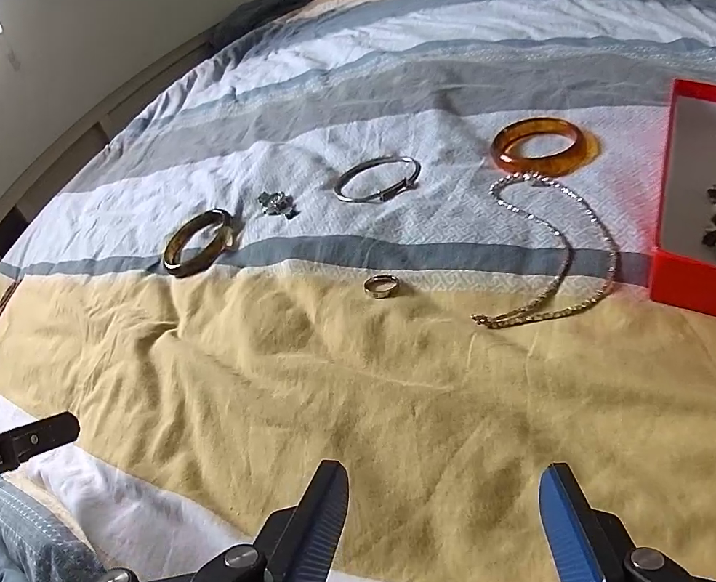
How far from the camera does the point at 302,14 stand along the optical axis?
1.32m

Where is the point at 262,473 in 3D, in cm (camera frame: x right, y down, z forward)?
(-4.9, 8.6, 20.2)

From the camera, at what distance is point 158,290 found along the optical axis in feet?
1.20

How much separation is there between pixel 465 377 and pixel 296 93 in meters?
0.55

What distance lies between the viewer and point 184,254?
38.7 centimetres

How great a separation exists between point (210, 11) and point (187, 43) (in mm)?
227

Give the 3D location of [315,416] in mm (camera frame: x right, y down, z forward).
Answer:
(-22, 59, 209)

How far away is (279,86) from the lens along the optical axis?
69.3 centimetres

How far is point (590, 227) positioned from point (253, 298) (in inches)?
8.55

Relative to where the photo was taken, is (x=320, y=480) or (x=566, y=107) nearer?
(x=320, y=480)

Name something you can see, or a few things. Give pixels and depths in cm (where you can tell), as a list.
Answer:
- thin silver bangle (376, 177)
- small ring (382, 286)
- dark brown bangle (200, 242)
- long chain necklace (573, 255)
- amber bangle (545, 144)
- striped bedspread (360, 442): 19.2 cm

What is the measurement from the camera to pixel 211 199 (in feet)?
1.46

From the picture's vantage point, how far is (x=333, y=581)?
0.15m

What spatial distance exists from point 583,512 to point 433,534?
0.10m

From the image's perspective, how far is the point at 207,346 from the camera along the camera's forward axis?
0.922 ft

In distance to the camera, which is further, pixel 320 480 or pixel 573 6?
pixel 573 6

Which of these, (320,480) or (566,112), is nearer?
(320,480)

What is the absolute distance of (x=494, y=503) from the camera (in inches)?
6.13
